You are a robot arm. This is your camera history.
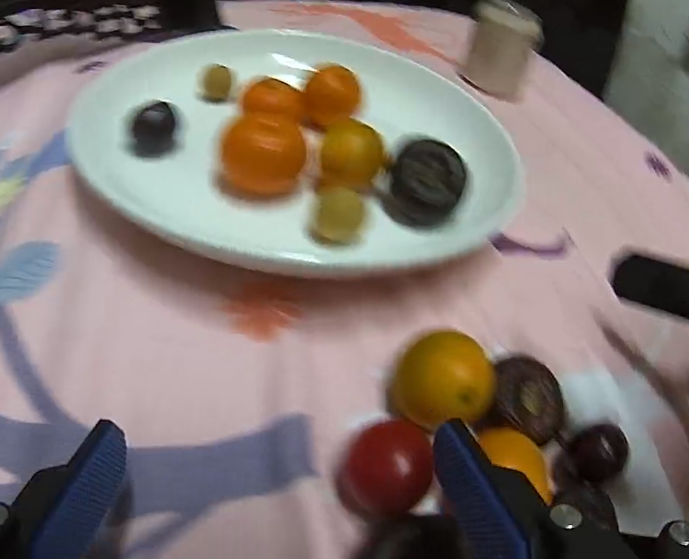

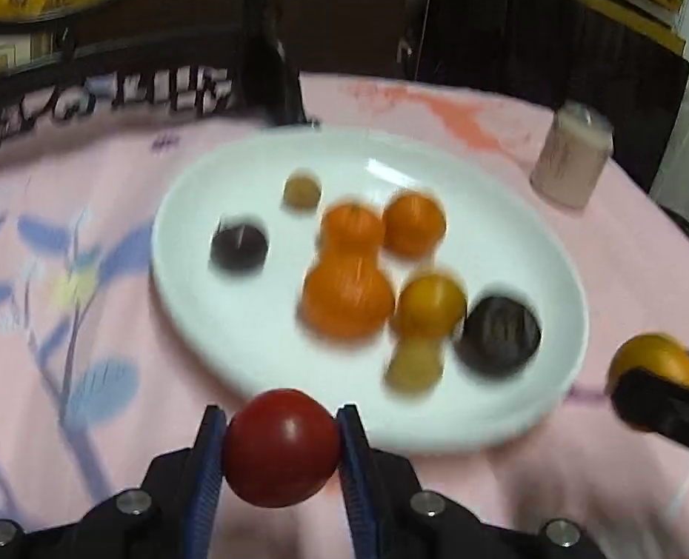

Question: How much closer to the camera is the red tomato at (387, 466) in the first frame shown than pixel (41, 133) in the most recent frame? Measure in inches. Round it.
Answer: 8 inches

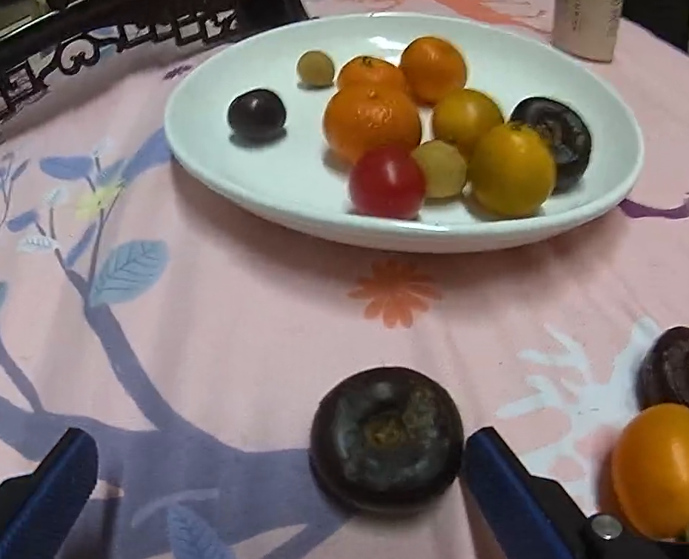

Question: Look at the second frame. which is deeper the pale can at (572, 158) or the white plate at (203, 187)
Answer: the pale can

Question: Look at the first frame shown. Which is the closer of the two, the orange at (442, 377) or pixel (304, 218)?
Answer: the orange at (442, 377)

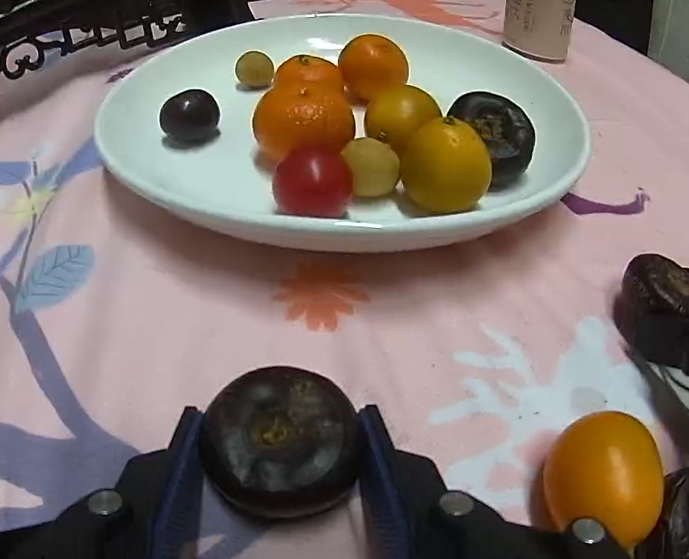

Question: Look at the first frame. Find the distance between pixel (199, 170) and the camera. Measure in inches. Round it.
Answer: 9 inches

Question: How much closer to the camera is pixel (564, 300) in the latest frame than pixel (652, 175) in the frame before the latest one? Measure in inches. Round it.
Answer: 2 inches

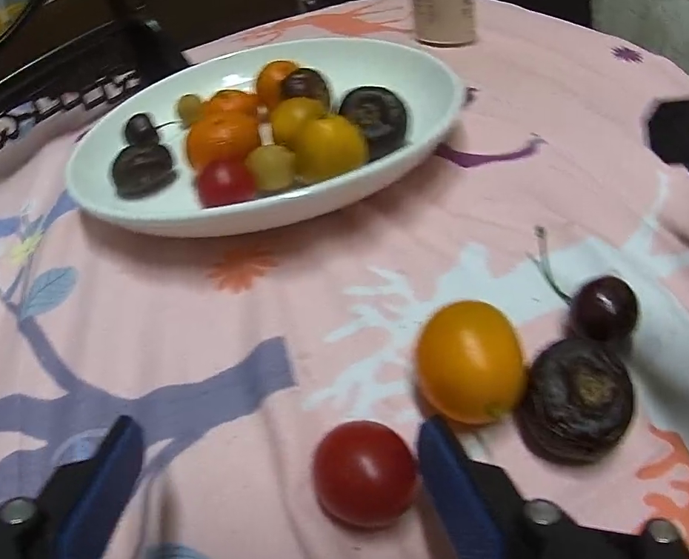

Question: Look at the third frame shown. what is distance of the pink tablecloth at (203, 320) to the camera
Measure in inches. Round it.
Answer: 6 inches

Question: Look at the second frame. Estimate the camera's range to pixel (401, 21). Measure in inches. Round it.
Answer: 39 inches

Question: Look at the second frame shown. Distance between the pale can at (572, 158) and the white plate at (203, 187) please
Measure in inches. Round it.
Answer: 13 inches

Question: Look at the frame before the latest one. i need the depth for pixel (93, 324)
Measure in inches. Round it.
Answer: 6 inches

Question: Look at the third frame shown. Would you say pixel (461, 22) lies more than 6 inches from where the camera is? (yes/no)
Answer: yes

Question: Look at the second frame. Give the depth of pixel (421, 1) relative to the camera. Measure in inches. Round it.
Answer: 37 inches

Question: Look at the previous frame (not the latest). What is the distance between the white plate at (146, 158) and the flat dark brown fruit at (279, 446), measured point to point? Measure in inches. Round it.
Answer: 6 inches

